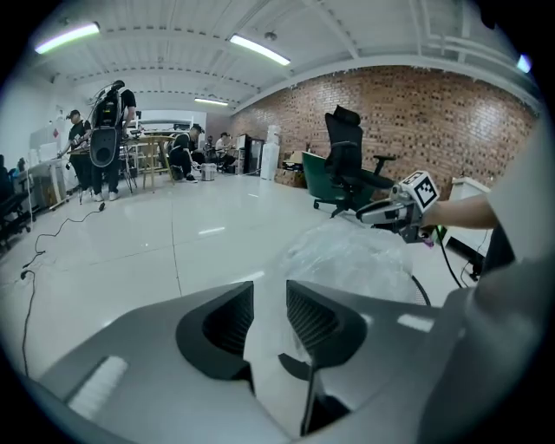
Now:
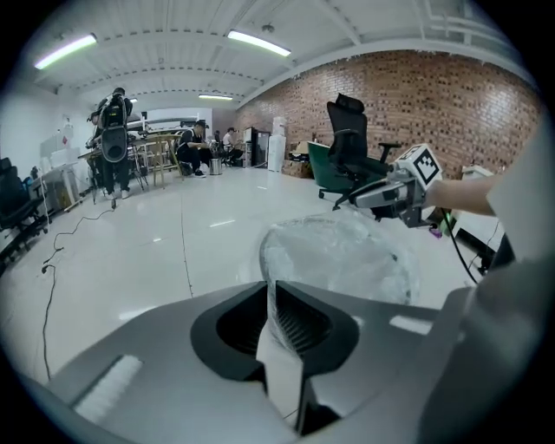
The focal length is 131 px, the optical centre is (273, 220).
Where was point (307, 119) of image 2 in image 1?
[301, 129]
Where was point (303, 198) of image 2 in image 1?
[296, 207]
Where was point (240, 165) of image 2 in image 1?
[232, 171]
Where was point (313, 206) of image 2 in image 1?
[307, 216]
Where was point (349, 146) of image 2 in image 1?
[345, 158]
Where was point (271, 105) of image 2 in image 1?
[267, 113]
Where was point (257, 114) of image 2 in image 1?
[252, 122]
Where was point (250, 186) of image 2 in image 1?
[243, 194]
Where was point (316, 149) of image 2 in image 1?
[311, 159]
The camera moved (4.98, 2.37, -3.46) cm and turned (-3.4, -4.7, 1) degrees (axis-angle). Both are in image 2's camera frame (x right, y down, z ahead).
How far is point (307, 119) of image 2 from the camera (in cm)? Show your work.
Same point in image 1: (301, 129)
Lens distortion: too large to triangulate
Depth ≈ 232.4 cm
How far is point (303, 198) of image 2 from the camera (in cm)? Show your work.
Same point in image 1: (296, 207)
Lens distortion: small
Without the rotation = (296, 207) rotated by (3.4, 4.7, -1) degrees = (307, 198)
Disparity in x = 307 - 303 = 4 px, too small to triangulate
Depth ≈ 129.1 cm
